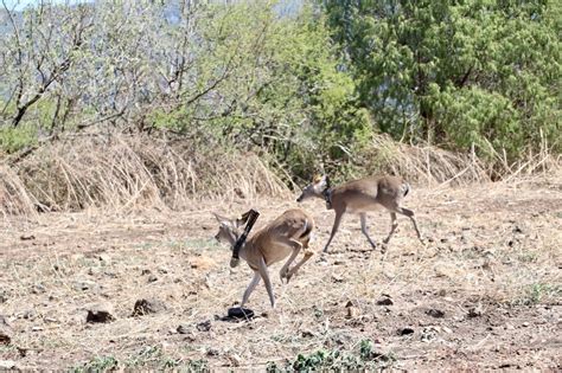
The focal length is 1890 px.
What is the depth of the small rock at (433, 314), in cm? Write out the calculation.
Edge pixels: (425, 311), (444, 315)
Real size ≈ 15.6 cm
Size in pixels = √((444 - 425)² + (315 - 311)²) = 19 px
Depth = focal length · real size / size in pixels = 1890 · 15.6 / 19 = 1551.8 cm
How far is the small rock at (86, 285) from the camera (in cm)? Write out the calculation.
Edge pixels: (73, 285), (98, 285)
Real size ≈ 26.4 cm
Size in pixels = 98 - 73 = 25 px
Depth = focal length · real size / size in pixels = 1890 · 26.4 / 25 = 1995.8 cm
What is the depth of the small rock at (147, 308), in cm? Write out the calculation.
Edge pixels: (132, 312), (166, 306)
Real size ≈ 31.3 cm
Size in pixels = √((166 - 132)² + (312 - 306)²) = 35 px
Depth = focal length · real size / size in pixels = 1890 · 31.3 / 35 = 1690.2 cm
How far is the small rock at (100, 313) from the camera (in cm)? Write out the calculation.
Edge pixels: (86, 316), (114, 316)
Real size ≈ 25.4 cm
Size in pixels = 114 - 86 = 28 px
Depth = focal length · real size / size in pixels = 1890 · 25.4 / 28 = 1714.5 cm
